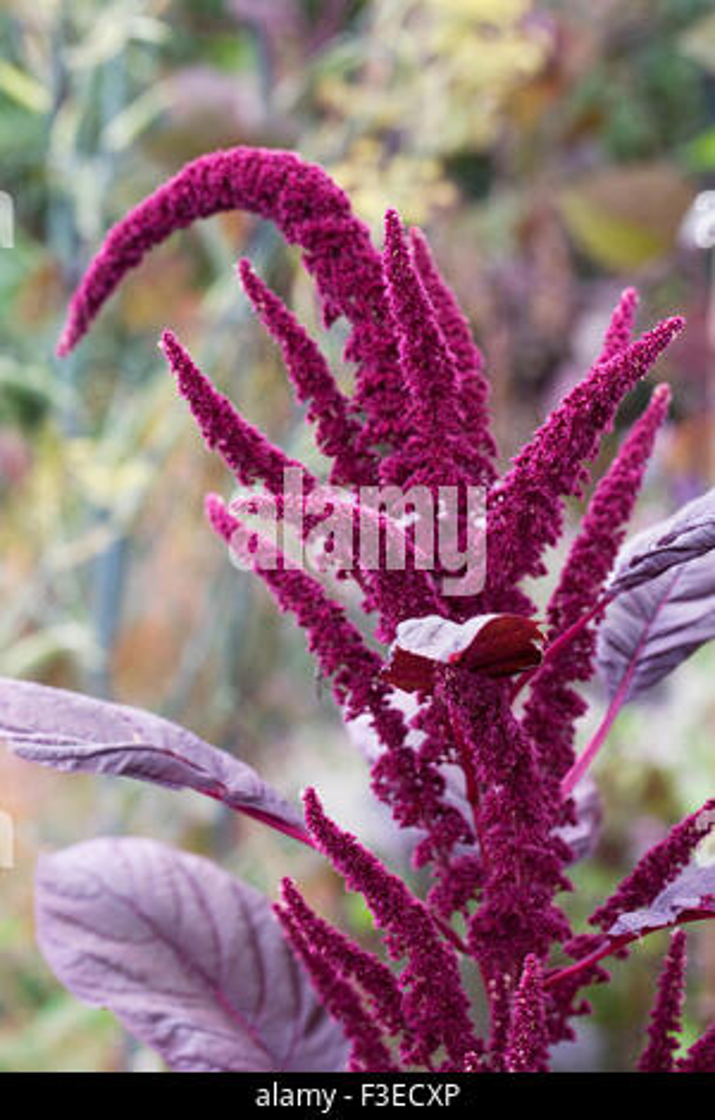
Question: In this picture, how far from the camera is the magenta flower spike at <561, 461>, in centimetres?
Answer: Approximately 58.5 cm.

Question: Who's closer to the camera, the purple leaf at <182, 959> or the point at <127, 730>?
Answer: The point at <127, 730> is closer.

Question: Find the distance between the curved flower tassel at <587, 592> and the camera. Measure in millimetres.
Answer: Somewhere near 658 mm.

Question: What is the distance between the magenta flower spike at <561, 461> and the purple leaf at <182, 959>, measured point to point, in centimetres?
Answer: They're about 27.9 cm apart.

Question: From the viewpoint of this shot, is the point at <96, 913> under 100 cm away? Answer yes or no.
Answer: yes

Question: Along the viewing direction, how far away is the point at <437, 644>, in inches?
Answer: 21.6 in.

